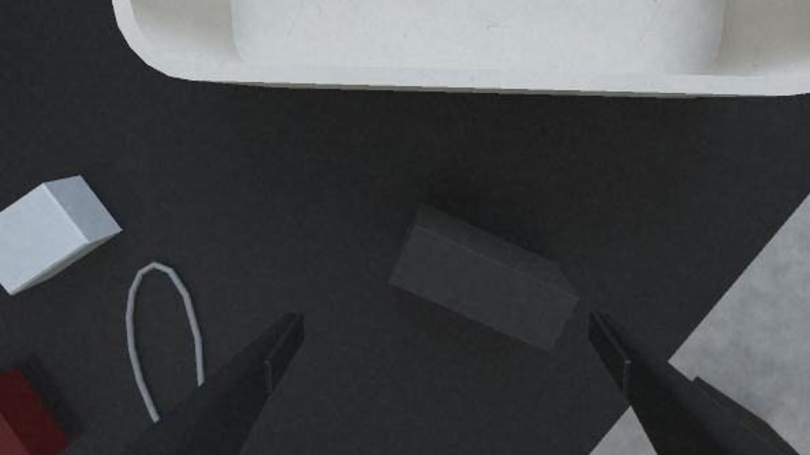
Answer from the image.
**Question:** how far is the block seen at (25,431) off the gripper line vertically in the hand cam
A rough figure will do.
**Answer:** down by 9 cm

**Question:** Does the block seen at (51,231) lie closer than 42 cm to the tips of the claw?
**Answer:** yes

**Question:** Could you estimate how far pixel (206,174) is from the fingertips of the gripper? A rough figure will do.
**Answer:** 14 cm

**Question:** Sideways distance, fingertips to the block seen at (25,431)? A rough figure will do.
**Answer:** left by 22 cm

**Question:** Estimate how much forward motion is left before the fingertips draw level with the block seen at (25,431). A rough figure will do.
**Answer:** 5 cm

